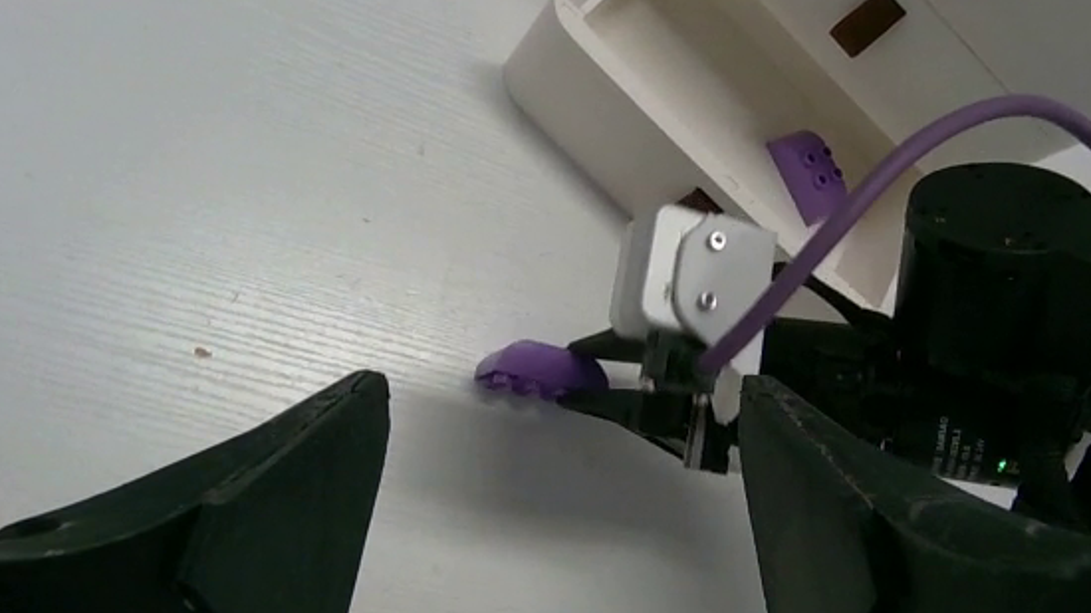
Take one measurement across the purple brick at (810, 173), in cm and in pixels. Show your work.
Actual span ~ 3.5 cm
Edge pixels: (786, 186), (834, 162)
Apparent span = sqrt((834 - 786)**2 + (186 - 162)**2) = 54 px
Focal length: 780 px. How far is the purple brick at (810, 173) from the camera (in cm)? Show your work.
Distance = focal length * actual span / apparent span = 780 * 3.5 / 54 = 50.6 cm
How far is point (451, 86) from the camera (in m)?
0.442
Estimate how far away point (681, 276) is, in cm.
23.1
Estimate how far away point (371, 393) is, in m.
0.142
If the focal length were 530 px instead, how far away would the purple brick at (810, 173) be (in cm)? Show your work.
Distance = focal length * actual span / apparent span = 530 * 3.5 / 54 = 34.4 cm
